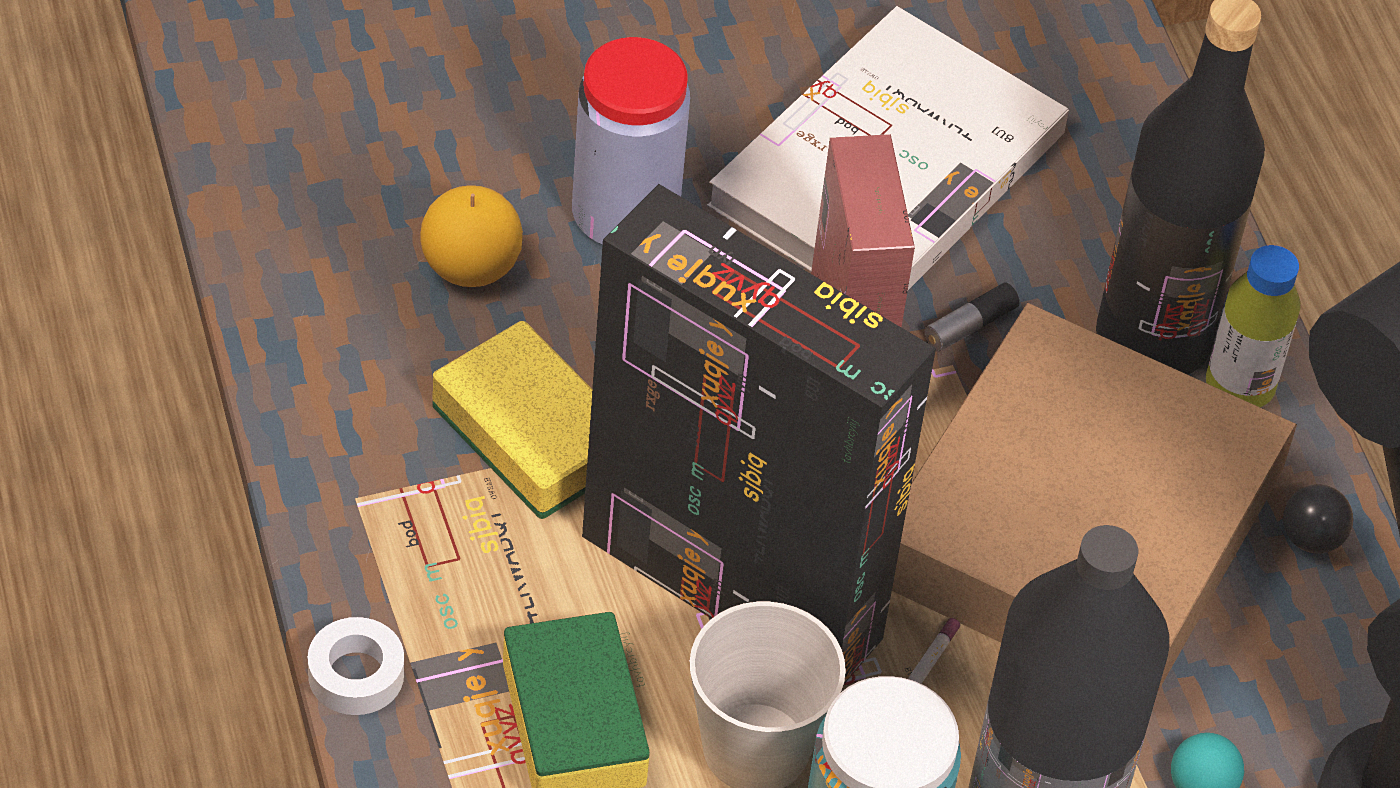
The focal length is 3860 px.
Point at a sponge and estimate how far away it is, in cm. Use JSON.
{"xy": [521, 415], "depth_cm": 237.4}
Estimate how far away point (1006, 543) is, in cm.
231.7
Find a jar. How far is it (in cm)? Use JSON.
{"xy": [628, 131], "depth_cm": 241.1}
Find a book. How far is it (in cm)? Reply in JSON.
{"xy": [931, 122], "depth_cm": 255.9}
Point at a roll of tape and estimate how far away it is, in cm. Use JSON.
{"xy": [359, 690], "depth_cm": 226.3}
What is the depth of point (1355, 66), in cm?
353.8
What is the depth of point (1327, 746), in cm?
230.6
